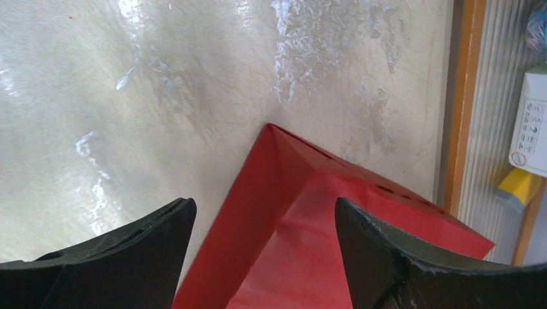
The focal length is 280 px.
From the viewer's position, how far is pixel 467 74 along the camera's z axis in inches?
9.85

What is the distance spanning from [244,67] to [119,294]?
16.0 cm

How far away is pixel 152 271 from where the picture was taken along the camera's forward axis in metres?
0.098

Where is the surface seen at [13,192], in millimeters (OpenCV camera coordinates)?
(-166, 22, 173)

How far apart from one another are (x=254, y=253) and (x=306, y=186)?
54mm

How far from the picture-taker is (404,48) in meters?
0.243

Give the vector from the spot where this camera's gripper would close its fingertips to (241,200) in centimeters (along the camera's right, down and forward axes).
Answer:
(-1.9, 0.8, 5.9)

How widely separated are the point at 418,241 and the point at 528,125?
31.3 centimetres

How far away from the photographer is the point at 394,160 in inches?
11.34

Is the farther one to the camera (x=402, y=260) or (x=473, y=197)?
(x=473, y=197)

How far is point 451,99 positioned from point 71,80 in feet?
1.043

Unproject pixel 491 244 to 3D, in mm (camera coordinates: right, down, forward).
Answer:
(197, 80, 252)

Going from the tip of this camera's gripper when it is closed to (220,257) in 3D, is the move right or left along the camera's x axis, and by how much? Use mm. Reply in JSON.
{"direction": "left", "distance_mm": 34}

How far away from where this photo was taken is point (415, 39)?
243 millimetres

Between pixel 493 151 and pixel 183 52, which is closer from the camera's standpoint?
pixel 183 52

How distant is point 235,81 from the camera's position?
0.654 ft

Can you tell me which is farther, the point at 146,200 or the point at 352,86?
the point at 352,86

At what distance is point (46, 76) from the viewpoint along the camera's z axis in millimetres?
158

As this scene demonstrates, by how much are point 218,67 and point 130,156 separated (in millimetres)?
87

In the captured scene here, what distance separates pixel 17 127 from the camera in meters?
0.162

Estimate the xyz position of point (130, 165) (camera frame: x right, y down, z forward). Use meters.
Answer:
(-0.103, 0.006, 0.193)

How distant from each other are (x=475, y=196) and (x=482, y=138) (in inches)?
3.64

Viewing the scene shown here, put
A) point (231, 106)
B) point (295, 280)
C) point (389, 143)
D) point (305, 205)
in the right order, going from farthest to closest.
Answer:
point (389, 143) → point (231, 106) → point (295, 280) → point (305, 205)

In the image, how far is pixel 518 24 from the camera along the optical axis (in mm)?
265

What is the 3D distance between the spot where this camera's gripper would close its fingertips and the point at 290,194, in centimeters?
2.0

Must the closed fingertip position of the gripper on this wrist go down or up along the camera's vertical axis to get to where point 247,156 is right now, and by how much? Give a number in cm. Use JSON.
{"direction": "up", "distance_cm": 2.4}

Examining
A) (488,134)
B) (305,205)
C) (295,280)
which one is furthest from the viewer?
(488,134)
